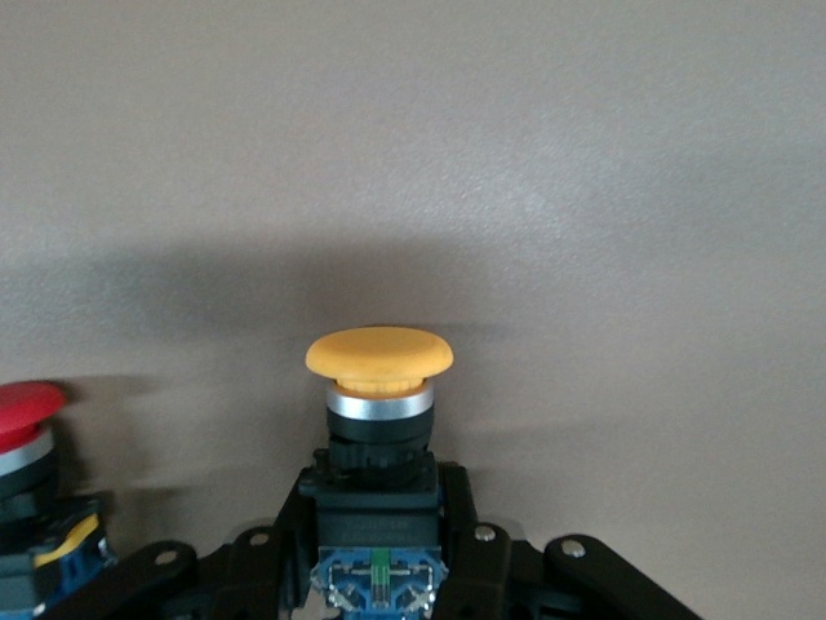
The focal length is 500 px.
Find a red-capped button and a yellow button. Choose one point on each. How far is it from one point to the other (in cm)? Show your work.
Red-capped button: pixel (30, 401), depth: about 14.3 cm
Yellow button: pixel (382, 362), depth: about 13.0 cm
Offset in the image plane: about 10.4 cm
Depth offset = 14.3 - 13.0 = 1.3 cm
Straight-line distance = sqrt(offset in the image plane^2 + depth offset^2) = sqrt(10.4^2 + 1.3^2) = 10.5 cm
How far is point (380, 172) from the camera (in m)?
0.149
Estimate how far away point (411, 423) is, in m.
0.133
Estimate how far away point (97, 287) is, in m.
0.150
